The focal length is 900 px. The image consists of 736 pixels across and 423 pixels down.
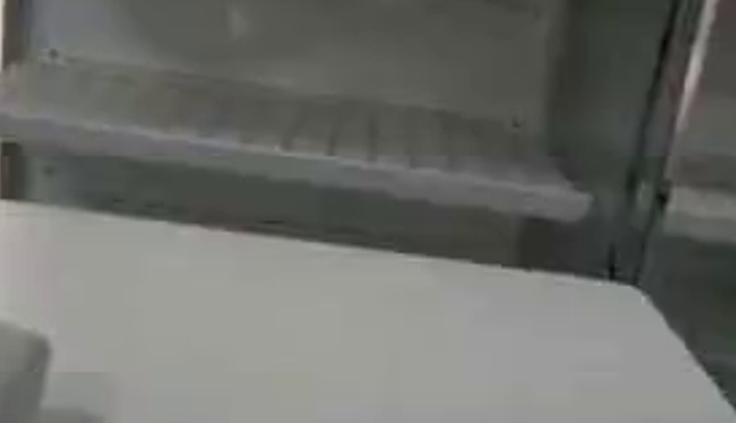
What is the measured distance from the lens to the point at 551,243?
4.852ft

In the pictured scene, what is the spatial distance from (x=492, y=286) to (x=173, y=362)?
0.874ft

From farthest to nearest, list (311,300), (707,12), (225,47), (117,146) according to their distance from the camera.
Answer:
(225,47) > (117,146) > (707,12) > (311,300)

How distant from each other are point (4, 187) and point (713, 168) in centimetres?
121.5

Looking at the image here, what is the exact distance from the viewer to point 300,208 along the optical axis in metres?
1.570

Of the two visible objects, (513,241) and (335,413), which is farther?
(513,241)

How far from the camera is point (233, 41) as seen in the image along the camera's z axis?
60.59 inches

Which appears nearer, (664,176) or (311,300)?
(311,300)

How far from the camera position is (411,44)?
1534 mm

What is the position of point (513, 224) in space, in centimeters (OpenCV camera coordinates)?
(25.7, 2.5, 156.1)

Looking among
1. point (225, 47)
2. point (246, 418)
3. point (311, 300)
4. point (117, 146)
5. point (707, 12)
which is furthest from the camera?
point (225, 47)

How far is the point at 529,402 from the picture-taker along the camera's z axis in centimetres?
48.7

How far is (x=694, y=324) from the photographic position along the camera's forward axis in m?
1.630

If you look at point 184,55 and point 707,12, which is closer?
point 707,12

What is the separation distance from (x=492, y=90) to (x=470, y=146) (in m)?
0.208

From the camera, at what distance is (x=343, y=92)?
5.131 ft

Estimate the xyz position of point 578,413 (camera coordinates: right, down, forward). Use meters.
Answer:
(0.117, 0.112, 0.484)

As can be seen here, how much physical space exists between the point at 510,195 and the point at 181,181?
2.035 ft

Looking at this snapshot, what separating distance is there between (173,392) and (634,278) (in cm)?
82.1

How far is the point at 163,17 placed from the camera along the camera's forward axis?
153.1 cm

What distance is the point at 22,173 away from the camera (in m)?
1.578

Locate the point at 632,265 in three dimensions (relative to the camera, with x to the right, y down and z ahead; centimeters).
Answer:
(34.1, 7.0, 113.3)

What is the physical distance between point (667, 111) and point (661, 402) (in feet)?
2.108
